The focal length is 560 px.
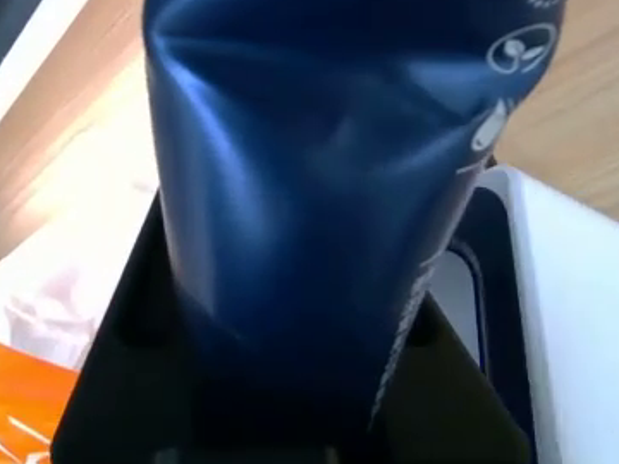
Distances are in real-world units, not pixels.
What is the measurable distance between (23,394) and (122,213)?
4.78 inches

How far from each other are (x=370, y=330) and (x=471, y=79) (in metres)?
0.028

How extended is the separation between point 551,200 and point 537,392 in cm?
4.8

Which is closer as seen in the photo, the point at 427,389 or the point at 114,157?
the point at 427,389

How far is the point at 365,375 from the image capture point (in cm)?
6.7

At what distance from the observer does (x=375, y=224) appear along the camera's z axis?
0.053 m

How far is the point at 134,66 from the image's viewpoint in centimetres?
44.7

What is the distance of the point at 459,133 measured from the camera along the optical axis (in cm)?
4.9

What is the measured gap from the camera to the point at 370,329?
63 millimetres

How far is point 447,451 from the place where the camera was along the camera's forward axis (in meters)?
0.073

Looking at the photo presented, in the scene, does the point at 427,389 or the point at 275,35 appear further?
the point at 427,389

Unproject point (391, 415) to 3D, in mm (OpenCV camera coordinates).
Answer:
(10, 23, 76)

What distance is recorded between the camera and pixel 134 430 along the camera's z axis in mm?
70

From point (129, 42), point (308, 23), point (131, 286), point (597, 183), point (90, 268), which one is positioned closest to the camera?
point (308, 23)

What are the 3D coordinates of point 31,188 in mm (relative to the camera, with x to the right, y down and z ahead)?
(-300, -46, 575)

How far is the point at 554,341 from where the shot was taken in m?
0.133

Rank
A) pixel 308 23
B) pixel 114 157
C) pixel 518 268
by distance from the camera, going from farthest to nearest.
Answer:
pixel 114 157
pixel 518 268
pixel 308 23

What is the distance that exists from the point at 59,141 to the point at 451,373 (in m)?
0.522

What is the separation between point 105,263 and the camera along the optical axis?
0.361m

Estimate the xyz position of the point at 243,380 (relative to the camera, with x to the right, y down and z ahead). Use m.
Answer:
(-0.008, 0.017, 0.067)

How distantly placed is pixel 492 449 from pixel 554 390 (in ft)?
0.204

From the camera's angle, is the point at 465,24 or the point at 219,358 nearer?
the point at 465,24

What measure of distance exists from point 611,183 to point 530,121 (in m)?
0.052
